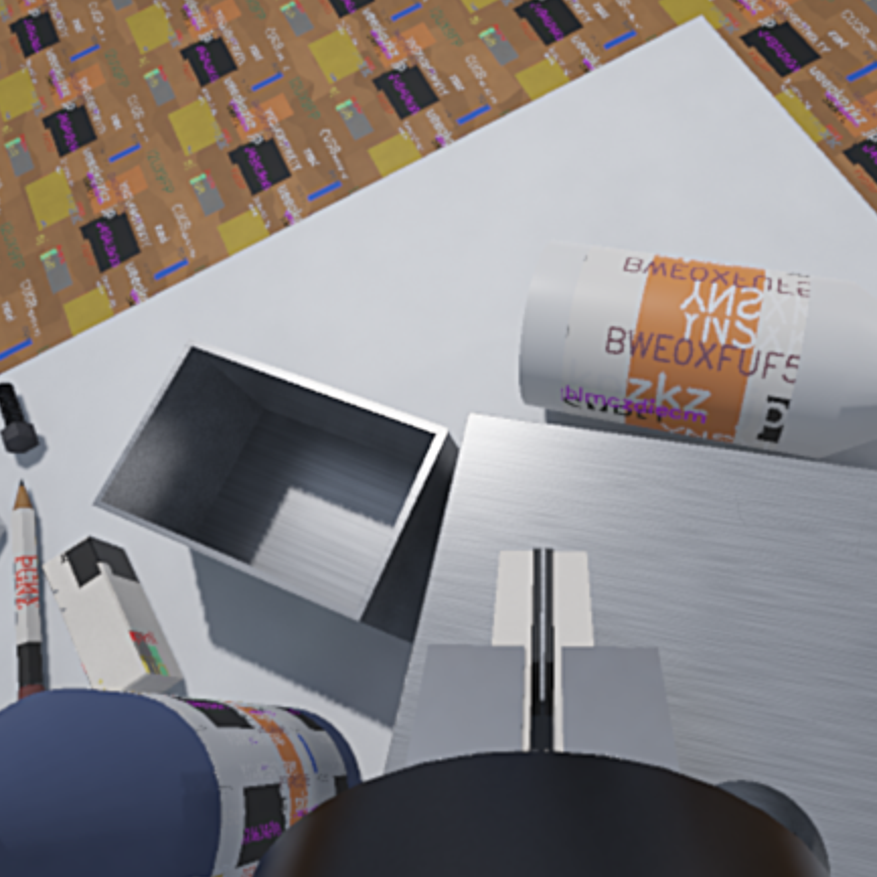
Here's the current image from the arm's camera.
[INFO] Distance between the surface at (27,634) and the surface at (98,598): 41 mm
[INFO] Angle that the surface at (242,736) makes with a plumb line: 0°
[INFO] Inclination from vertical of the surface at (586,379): 32°
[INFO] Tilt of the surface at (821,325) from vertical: 90°
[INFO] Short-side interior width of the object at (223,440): 59 mm
